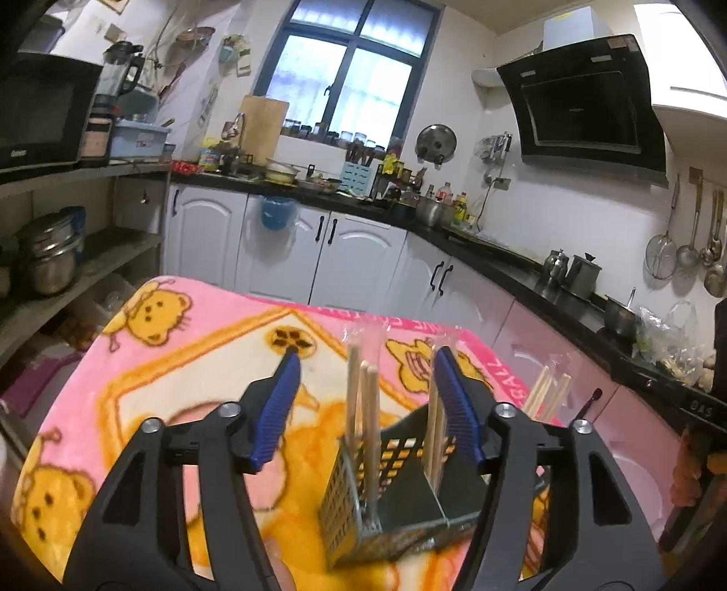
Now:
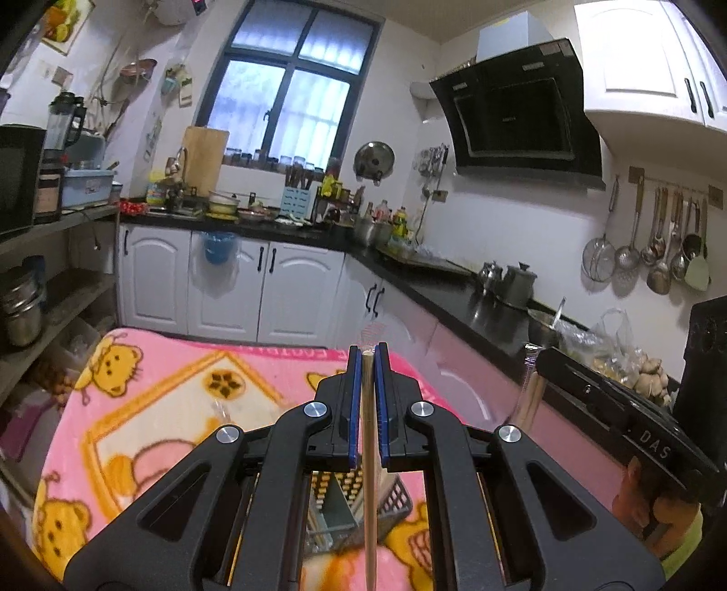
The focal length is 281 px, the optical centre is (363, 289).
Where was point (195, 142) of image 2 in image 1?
[253, 110]
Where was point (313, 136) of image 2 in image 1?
[374, 114]
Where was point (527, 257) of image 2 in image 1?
[591, 249]
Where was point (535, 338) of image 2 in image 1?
[612, 323]
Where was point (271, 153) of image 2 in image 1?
[331, 128]
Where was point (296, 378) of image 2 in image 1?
[373, 344]
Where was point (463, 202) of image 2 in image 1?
[527, 191]
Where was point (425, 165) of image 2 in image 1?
[488, 152]
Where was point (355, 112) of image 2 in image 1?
[417, 94]
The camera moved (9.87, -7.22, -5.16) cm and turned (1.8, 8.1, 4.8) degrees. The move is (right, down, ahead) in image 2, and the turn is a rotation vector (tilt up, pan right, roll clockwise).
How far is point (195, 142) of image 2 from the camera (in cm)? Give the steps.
In image 1: (253, 110)
Lens distortion: too large to triangulate
Depth by eye ≈ 139.2 cm
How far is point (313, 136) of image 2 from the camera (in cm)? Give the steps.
In image 1: (374, 114)
Lens distortion: too large to triangulate
Depth by eye ≈ 183.1 cm
